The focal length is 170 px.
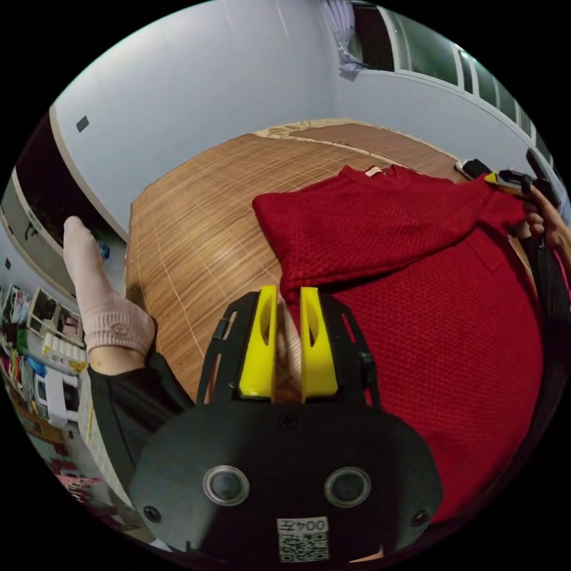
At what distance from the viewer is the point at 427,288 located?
185 millimetres

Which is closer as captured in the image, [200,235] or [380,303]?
[380,303]

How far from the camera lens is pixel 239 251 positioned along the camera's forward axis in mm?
268

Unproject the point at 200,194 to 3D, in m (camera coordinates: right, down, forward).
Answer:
(-0.264, -0.295, 0.413)

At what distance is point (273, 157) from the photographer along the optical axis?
1.527 feet

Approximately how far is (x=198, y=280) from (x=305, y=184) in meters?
0.310

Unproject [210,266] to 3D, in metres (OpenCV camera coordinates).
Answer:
(-0.131, -0.043, 0.262)

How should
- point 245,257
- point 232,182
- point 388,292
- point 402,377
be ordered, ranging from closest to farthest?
1. point 402,377
2. point 388,292
3. point 245,257
4. point 232,182

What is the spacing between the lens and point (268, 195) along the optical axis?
0.904 ft

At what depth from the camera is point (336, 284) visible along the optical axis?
206mm

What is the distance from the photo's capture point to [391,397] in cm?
13.8

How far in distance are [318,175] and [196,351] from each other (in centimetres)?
45.3

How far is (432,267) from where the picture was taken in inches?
7.77

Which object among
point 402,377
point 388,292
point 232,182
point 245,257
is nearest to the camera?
point 402,377

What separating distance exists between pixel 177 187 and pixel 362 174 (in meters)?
0.657

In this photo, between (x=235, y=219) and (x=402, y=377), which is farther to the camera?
(x=235, y=219)

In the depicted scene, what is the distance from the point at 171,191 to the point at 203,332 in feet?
2.093

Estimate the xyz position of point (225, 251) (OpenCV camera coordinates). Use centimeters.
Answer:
(-11.0, -7.0, 27.3)

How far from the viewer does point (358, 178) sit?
1.032 feet

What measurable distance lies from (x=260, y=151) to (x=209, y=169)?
0.220m

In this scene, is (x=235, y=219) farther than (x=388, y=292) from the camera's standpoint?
Yes

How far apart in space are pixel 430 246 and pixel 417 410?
0.241m

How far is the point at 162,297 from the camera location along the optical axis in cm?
24.8
